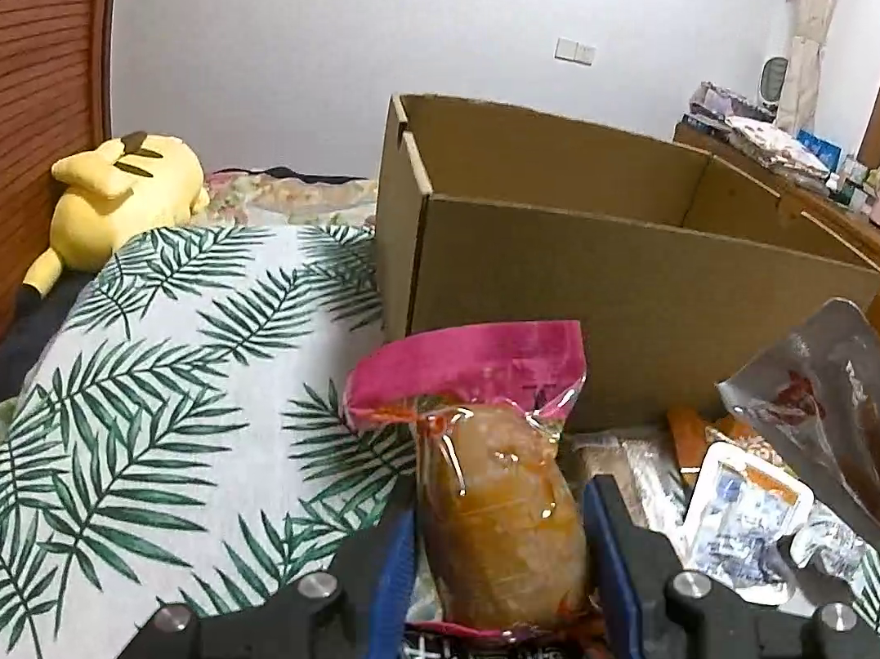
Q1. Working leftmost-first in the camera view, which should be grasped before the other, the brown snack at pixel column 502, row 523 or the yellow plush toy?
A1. The yellow plush toy

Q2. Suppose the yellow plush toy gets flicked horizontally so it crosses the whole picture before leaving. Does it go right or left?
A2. Right

